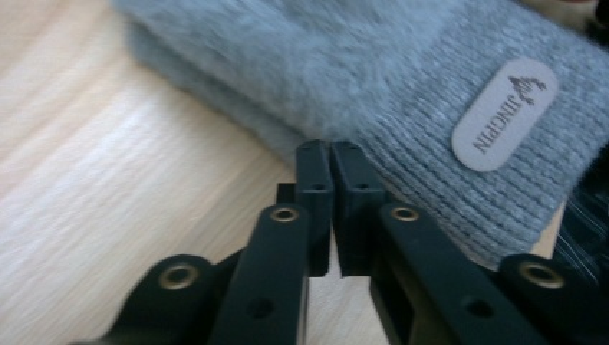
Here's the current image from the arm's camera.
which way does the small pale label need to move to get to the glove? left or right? Left
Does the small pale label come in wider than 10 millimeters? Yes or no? Yes
